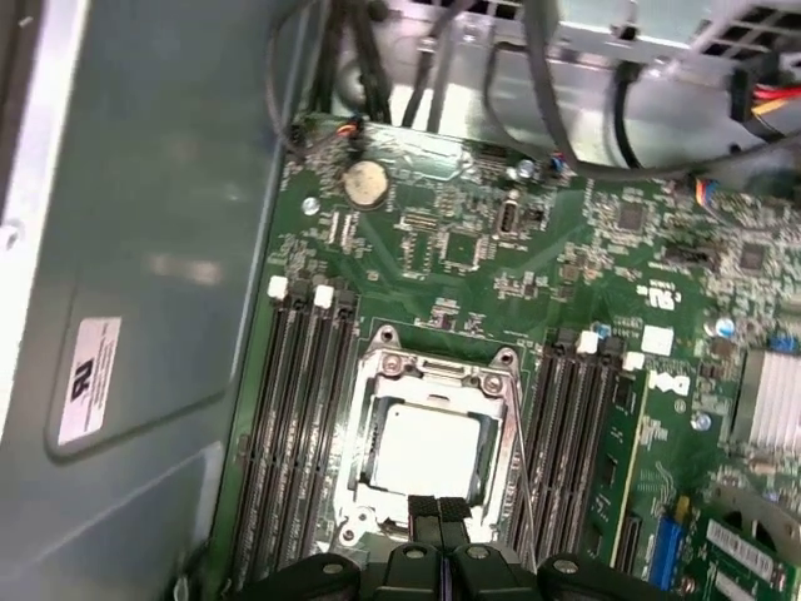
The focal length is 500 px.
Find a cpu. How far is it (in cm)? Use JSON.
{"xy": [427, 450], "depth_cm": 22.0}
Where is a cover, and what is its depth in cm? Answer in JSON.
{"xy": [439, 367], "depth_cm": 22.2}
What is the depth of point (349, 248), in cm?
23.0
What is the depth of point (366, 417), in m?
0.227
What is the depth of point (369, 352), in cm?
22.5
